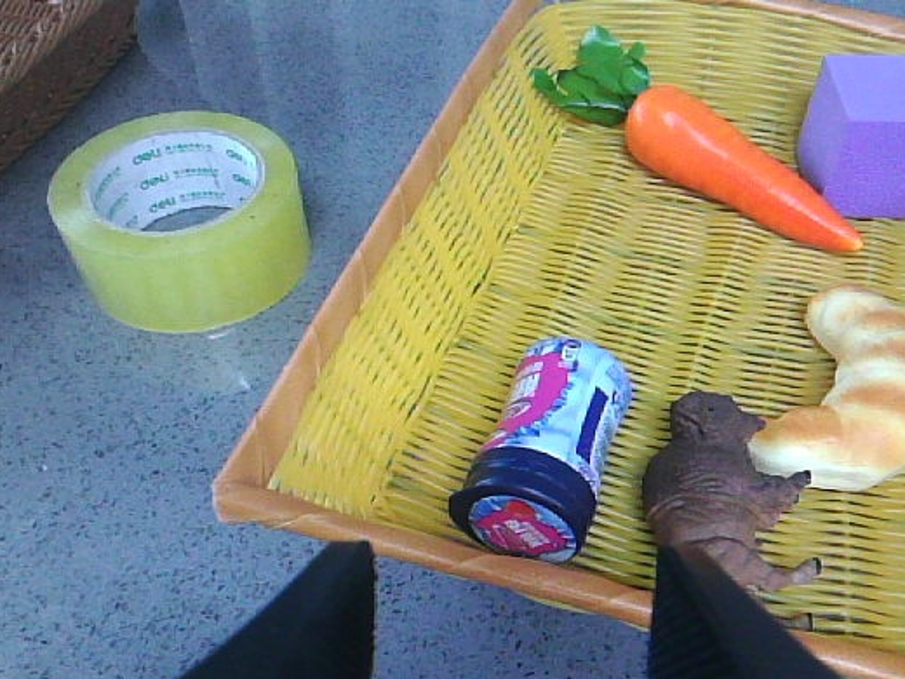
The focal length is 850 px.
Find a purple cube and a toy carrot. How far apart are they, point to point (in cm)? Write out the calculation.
Purple cube: pixel (890, 117), depth ≈ 41.3 cm
Toy carrot: pixel (677, 134), depth ≈ 44.8 cm
Difference across the image ≈ 9.4 cm
Depth difference = 44.8 − 41.3 = 3.5 cm
Straight-line distance = √(difference across the image² + depth difference²) = √(9.4² + 3.5²) = 10.0 cm
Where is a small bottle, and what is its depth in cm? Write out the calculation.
Position in the image: (526, 504)
Opposite edges: (497, 424), (599, 474)
Span in pixels = √((599 − 497)² + (474 − 424)²) = 114 px
True span ≈ 4.1 cm
Depth = focal length × true span ÷ span in pixels = 850 × 4.1 ÷ 114 = 30.6 cm
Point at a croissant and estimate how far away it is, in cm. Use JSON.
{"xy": [890, 410], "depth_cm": 33.2}
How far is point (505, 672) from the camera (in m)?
0.30
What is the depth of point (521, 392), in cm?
32.3
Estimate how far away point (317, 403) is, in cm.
29.6
